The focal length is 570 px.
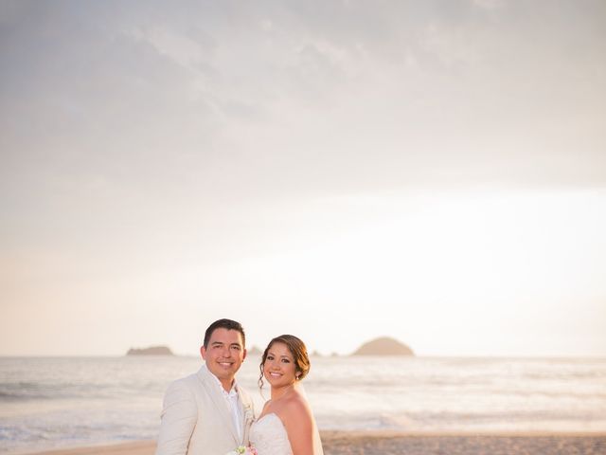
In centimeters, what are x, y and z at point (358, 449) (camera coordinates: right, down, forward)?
(136, 545, 1390)

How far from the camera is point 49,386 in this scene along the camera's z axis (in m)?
38.1

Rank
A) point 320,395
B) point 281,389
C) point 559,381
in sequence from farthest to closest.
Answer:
point 559,381, point 320,395, point 281,389

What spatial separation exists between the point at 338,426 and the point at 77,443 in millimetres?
9310

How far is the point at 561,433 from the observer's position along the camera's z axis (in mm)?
17250

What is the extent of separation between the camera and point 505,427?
67.5 feet

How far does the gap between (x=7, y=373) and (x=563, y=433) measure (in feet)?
161

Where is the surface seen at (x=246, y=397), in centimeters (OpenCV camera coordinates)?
(-48, 145, 484)

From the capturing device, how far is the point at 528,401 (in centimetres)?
3203

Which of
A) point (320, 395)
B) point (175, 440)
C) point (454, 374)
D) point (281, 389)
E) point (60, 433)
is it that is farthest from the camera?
point (454, 374)

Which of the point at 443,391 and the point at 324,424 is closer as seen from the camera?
the point at 324,424

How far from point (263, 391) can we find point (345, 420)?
1540 centimetres

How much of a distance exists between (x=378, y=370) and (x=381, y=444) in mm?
60345

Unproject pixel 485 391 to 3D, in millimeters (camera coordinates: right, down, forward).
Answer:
(12807, 11476, 39750)

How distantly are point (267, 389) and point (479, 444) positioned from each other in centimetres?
2492

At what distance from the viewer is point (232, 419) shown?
4406 millimetres

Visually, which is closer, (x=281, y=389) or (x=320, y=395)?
(x=281, y=389)

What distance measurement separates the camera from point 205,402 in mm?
4164

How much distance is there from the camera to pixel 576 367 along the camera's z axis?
78.9 m

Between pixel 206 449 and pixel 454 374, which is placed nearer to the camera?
pixel 206 449

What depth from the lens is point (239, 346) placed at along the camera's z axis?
446cm

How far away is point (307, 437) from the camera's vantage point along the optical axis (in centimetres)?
468

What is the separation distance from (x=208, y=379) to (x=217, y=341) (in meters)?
0.29
